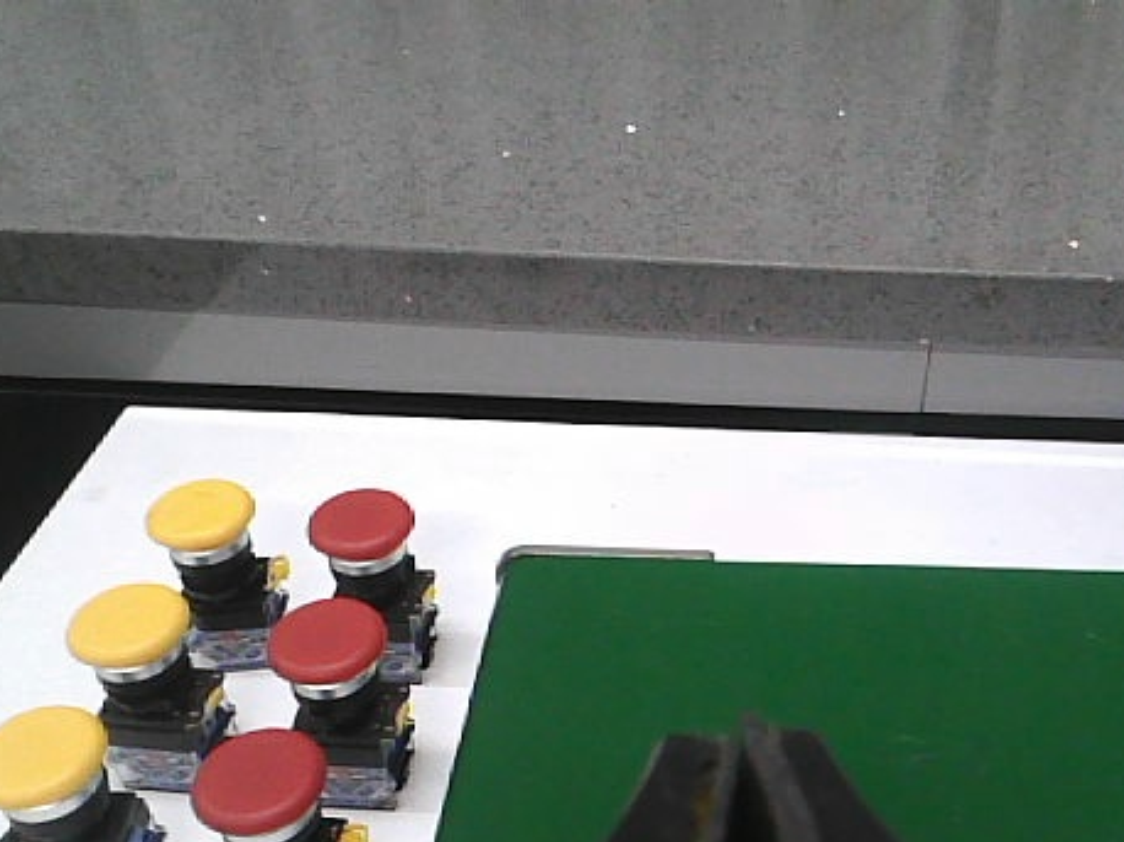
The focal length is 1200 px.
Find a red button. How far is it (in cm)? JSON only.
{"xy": [263, 779], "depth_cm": 35.6}
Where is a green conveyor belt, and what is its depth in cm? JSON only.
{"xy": [1117, 754], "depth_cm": 37.4}
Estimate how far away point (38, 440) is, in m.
0.661
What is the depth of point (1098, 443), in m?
0.621
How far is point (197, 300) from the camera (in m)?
0.594
